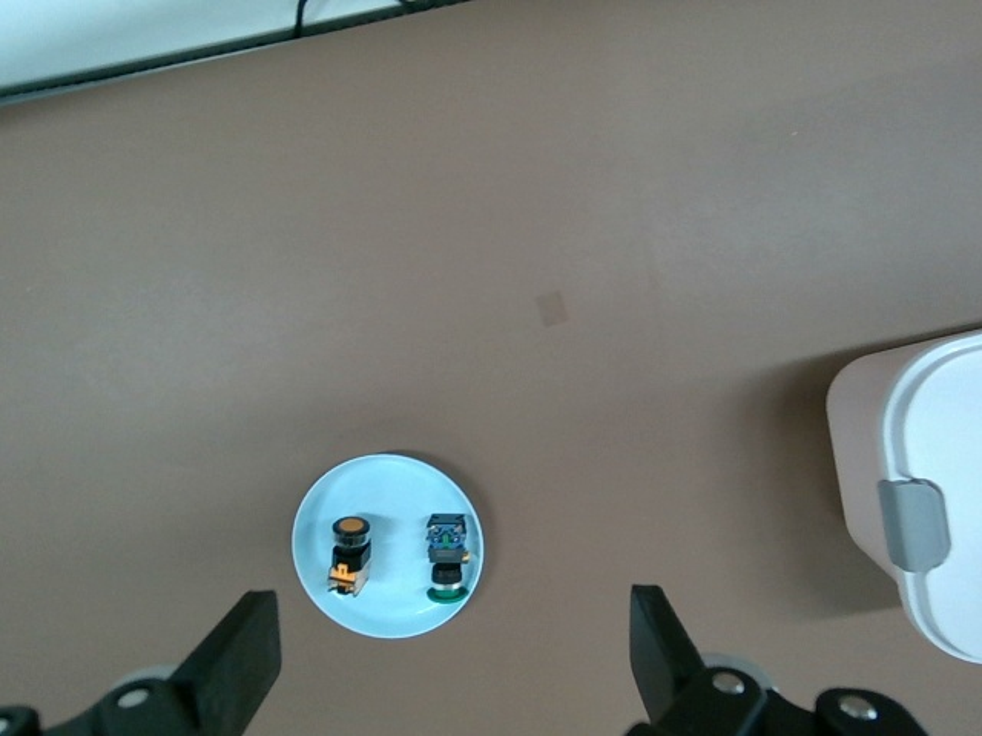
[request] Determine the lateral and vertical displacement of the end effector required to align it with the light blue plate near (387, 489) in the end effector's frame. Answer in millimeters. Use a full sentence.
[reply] In the tool frame, pointing the fingers straight at the light blue plate near (387, 489) calls for a shift of 96 millimeters left and 85 millimeters down.
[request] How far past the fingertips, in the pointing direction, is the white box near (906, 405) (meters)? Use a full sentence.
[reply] The white box near (906, 405) lies ahead of the gripper tips, along the gripper axis, by 0.233 meters.
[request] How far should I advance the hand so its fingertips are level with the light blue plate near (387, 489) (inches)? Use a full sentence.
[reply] Counting only the direction the gripper points, the light blue plate near (387, 489) is ahead of the jaw tips by 15.9 inches.
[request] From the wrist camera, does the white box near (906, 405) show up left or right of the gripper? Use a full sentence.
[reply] To grasp the white box near (906, 405), the jaws have to slide right.
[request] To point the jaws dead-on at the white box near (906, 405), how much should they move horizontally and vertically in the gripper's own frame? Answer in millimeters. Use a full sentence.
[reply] The alignment correction needed for the white box near (906, 405) in the gripper's own frame is 284 millimeters right and 21 millimeters up.
